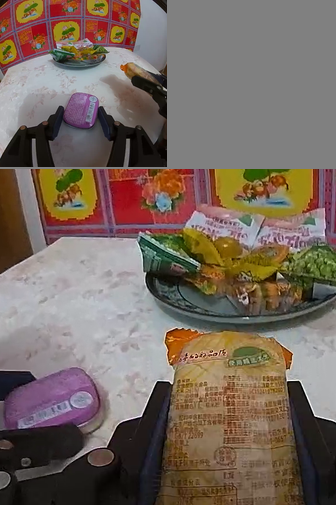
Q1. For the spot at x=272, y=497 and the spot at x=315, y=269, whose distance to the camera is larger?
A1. The spot at x=315, y=269

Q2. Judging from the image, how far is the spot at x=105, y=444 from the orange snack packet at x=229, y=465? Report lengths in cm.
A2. 10.8 centimeters

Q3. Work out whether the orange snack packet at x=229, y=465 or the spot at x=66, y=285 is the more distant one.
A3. The spot at x=66, y=285

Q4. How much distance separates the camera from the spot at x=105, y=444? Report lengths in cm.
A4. 18.0 centimeters

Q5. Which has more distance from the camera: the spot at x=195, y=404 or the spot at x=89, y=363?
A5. The spot at x=89, y=363

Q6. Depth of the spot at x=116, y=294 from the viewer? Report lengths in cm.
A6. 32.0 centimeters

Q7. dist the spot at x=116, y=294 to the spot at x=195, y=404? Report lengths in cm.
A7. 22.9 centimeters

